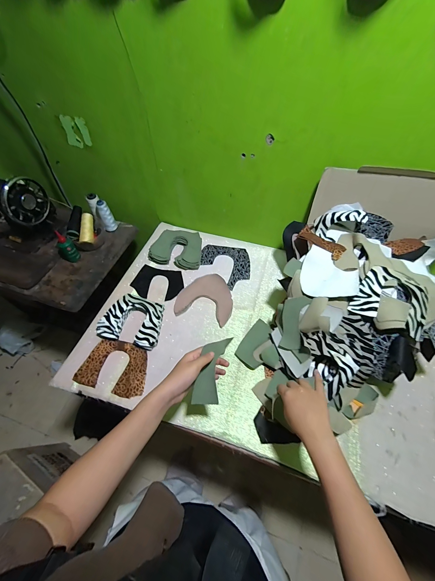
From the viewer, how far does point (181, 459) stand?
1076mm

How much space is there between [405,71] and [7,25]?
0.825 meters

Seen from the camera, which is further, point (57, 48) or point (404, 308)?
point (57, 48)

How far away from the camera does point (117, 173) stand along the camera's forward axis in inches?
31.74

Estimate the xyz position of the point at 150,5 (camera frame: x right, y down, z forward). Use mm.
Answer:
(-126, -535, 451)

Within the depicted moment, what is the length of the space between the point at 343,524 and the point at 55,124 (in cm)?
109.1

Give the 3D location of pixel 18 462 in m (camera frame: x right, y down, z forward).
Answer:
(-0.642, 0.553, 0.773)

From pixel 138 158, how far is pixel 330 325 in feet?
2.330

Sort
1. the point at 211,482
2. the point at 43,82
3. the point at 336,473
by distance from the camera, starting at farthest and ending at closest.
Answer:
the point at 211,482 → the point at 43,82 → the point at 336,473

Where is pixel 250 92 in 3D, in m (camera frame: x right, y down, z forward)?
(0.070, -0.419, 0.509)

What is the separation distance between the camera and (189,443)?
1.104 meters

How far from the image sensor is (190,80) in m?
0.528

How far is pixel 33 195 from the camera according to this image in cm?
73.6

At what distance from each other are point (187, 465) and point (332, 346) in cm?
94.2

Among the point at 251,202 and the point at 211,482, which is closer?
the point at 251,202

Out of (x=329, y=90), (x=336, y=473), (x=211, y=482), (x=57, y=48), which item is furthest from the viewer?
(x=211, y=482)

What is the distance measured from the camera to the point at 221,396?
56.5 centimetres

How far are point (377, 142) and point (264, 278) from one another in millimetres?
418

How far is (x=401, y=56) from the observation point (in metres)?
0.403

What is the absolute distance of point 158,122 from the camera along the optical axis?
0.618m

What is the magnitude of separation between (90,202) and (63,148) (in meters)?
0.179

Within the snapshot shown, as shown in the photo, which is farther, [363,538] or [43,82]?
[43,82]

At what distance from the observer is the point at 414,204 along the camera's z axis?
22.32 inches
